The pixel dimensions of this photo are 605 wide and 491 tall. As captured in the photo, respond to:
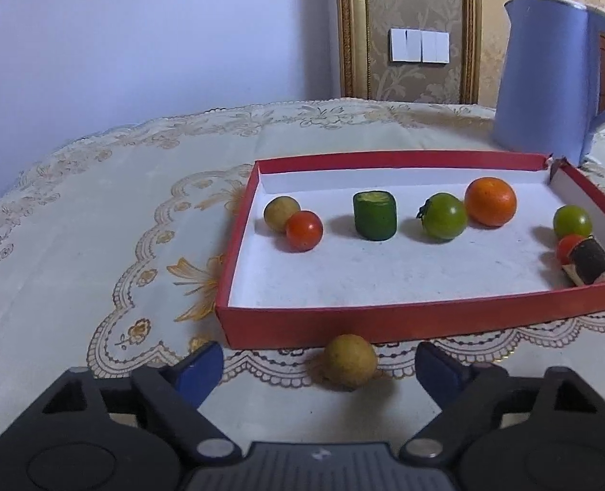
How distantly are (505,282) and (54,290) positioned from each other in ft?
1.125

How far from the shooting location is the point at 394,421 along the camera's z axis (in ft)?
0.477

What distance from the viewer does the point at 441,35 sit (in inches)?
30.20

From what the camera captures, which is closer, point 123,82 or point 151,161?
point 151,161

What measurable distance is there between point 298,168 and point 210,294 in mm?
149

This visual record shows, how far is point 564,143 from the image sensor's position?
353 millimetres

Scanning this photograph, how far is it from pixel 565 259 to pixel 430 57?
0.795 m

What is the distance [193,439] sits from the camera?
0.198 ft

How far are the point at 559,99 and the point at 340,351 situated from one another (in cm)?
41.6

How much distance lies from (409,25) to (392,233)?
771 millimetres

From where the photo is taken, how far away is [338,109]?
56.7 cm

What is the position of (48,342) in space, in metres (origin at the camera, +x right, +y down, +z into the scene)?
(-0.178, 0.065, 0.195)

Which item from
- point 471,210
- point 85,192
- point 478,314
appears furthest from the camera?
point 85,192

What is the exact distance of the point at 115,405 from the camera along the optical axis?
86 millimetres

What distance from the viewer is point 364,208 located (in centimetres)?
24.4

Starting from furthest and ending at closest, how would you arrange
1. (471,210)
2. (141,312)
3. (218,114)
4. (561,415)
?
(218,114) → (471,210) → (141,312) → (561,415)

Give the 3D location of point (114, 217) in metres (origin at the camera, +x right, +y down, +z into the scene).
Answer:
(-0.191, -0.030, 0.327)

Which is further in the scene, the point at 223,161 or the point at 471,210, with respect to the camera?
the point at 223,161

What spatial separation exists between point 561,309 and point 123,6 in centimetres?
103.7

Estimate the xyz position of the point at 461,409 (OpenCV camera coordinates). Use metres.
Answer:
(0.037, 0.039, 0.072)

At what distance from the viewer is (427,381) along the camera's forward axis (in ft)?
0.401

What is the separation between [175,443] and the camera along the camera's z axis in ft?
0.200

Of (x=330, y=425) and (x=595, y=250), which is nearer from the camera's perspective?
(x=330, y=425)
